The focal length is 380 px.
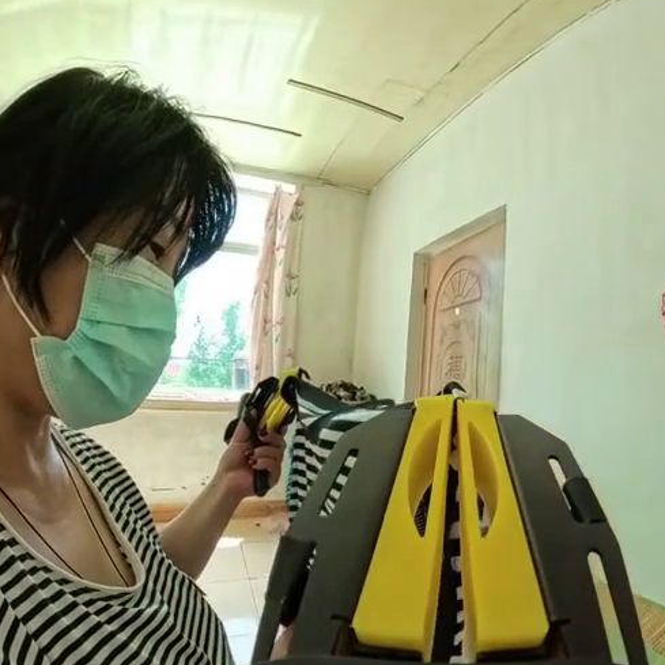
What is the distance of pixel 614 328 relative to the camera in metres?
1.16

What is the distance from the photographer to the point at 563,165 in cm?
146.6

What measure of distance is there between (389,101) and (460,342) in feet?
5.60

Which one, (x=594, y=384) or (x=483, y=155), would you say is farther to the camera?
(x=483, y=155)

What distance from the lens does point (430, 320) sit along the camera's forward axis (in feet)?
8.52

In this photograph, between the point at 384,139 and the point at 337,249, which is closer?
the point at 384,139

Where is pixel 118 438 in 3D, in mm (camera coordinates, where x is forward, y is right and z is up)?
(3143, -1939, -819)

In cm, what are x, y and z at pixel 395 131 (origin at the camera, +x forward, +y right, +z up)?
(273.8, 38.2, 154.0)

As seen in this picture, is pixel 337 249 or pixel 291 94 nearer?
pixel 291 94

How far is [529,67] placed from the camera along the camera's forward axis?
5.637 feet

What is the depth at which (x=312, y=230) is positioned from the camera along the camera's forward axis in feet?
11.98

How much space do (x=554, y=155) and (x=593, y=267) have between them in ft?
2.09

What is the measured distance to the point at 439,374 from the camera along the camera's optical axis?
7.919 feet

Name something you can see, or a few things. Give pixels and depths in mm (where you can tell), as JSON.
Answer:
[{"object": "wooden door", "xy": [460, 310], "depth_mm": 2252}, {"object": "bright window", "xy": [208, 337]}]

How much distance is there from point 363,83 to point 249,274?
1.96 m

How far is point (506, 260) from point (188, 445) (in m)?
2.96

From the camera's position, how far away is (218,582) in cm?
225.2

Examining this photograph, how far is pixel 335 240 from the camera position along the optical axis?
3692mm
